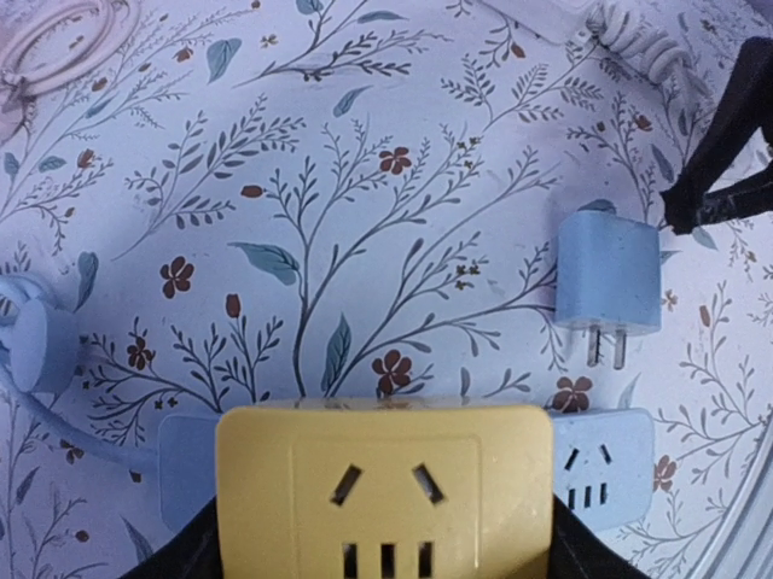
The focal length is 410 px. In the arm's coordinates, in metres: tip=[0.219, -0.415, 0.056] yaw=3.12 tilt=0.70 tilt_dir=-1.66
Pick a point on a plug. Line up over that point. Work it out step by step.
Plug: pixel (608, 288)
Where the gripper would land: (384, 492)
Gap right in the picture ≈ 0.082 m
Gap up in the picture ≈ 0.058 m
Picture right, in the arm's axes = (cos(yaw), sin(yaw)) = (cos(3.12), sin(3.12)) = (-1.000, 0.022)
Picture up, in the arm's axes = (-sin(yaw), cos(yaw)) = (-0.022, -1.000)
Move = gap right · picture right + gap up · picture up = 0.082 · (-1.000, 0.022) + 0.058 · (-0.022, -1.000) = (-0.083, -0.056) m
Target = tip + move = (0.219, -0.415) + (-0.083, -0.056) = (0.136, -0.471) m
Distance to move = √((-0.083)² + (-0.056)²) = 0.100 m
Lined up before the move (within 0.02 m)? 0.100 ≥ 0.02, so no
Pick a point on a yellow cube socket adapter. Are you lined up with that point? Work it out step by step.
Yellow cube socket adapter: pixel (339, 489)
Where the gripper would land: (384, 492)
Gap right in the picture ≈ -0.008 m
Gap up in the picture ≈ 0.010 m
Picture right, in the arm's axes = (cos(yaw), sin(yaw)) = (cos(3.12), sin(3.12)) = (-1.000, 0.022)
Picture up, in the arm's axes = (-sin(yaw), cos(yaw)) = (-0.022, -1.000)
Move = gap right · picture right + gap up · picture up = -0.008 · (-1.000, 0.022) + 0.010 · (-0.022, -1.000) = (0.008, -0.010) m
Target = tip + move = (0.219, -0.415) + (0.008, -0.010) = (0.227, -0.425) m
Distance to move = √(0.008² + (-0.010)²) = 0.013 m
Lined up (within 0.02 m)? 0.013 < 0.02, so yes
